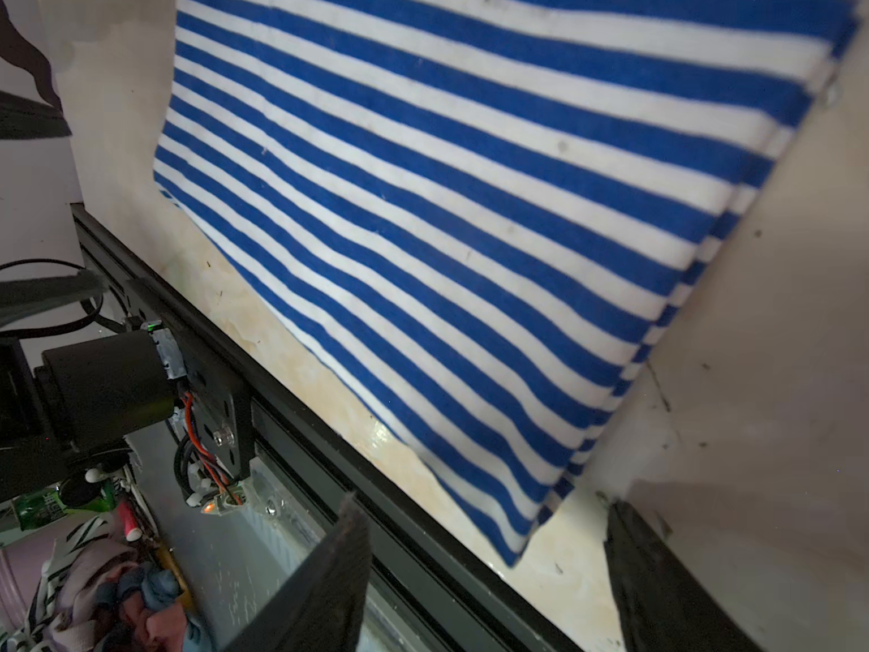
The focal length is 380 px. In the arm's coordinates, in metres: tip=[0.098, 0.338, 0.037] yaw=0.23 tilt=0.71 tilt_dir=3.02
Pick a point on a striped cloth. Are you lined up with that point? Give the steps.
Striped cloth: pixel (473, 172)
Where the gripper would land, going straight down: (521, 488)
Error right in the picture ≈ -0.013 m
Error up in the picture ≈ 0.080 m
Picture right, in the arm's axes = (cos(yaw), sin(yaw)) = (cos(0.23), sin(0.23)) = (0.974, 0.228)
Picture up, in the arm's axes = (-sin(yaw), cos(yaw)) = (-0.228, 0.974)
Move = error right * picture right + error up * picture up = -0.013 * (0.974, 0.228) + 0.080 * (-0.228, 0.974) = (-0.031, 0.075) m
Goal = tip + move = (0.098, 0.338) + (-0.031, 0.075) = (0.067, 0.413) m
Distance to move = sqrt((-0.031)^2 + 0.075^2) = 0.081 m
Lined up (within 0.02 m)? 0.081 >= 0.02, so no
